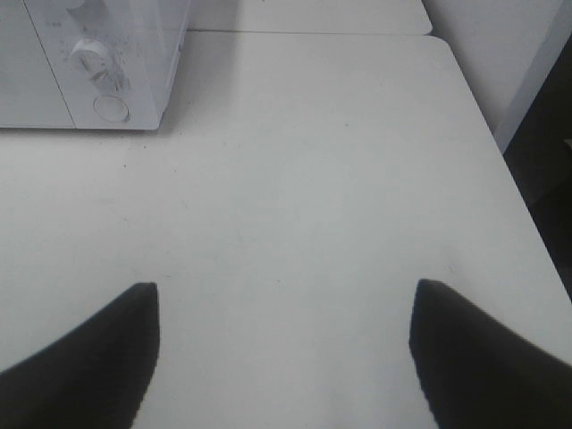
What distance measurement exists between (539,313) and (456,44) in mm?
446

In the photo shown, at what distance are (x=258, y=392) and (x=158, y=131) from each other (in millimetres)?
324

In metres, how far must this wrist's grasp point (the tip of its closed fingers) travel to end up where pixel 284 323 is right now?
0.266

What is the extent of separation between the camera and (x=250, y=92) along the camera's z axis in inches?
23.08

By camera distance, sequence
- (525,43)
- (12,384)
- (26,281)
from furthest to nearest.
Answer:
(525,43), (26,281), (12,384)

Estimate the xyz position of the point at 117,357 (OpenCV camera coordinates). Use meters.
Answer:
(-0.034, 0.033, 0.092)

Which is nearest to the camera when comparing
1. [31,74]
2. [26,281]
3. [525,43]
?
[26,281]

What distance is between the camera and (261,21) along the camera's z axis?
70.7 cm

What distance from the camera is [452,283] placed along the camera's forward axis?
0.405 m

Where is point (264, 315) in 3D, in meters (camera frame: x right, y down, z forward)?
(-0.018, 0.101, 0.379)

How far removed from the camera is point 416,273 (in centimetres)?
41.0

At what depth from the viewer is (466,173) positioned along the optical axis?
0.499 metres

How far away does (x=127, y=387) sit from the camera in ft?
0.319

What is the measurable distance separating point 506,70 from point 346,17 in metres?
0.276

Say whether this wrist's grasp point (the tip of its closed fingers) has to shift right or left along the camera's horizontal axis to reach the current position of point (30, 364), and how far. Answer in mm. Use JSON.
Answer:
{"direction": "left", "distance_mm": 44}

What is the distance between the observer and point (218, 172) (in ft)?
1.603

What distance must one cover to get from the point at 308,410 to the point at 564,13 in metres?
0.460

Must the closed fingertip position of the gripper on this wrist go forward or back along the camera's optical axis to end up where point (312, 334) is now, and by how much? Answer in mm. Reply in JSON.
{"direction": "forward", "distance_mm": 249}

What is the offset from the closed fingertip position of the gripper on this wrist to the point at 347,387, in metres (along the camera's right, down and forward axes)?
(0.047, 0.114, 0.222)

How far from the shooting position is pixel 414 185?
1.591 ft

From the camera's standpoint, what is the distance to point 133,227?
1.436ft

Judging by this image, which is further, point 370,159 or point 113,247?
point 370,159

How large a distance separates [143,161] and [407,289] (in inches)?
12.22

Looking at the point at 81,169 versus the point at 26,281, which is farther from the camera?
the point at 81,169

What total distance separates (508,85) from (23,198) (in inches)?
22.22

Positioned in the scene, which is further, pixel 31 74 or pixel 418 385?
pixel 31 74

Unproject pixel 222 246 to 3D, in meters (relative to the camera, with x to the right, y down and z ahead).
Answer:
(-0.060, 0.047, 0.425)
